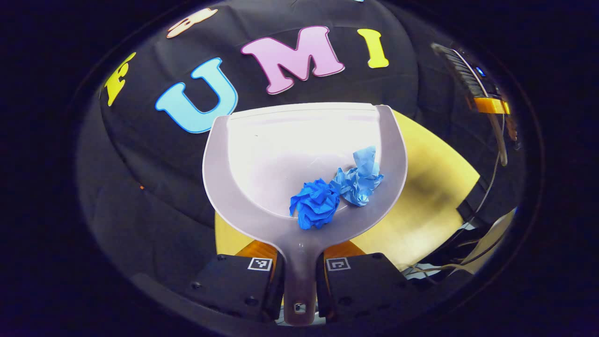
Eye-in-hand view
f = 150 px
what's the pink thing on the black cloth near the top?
it's a cutout of the letter m.
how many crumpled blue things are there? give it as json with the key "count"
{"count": 2}
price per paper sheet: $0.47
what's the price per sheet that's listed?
$0.47 per sheet
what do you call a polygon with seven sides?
a polygon with seven sides is called a heptagon.
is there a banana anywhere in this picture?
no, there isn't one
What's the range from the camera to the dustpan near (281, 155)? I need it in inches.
The dustpan near (281, 155) sits about 6.0 inches away.
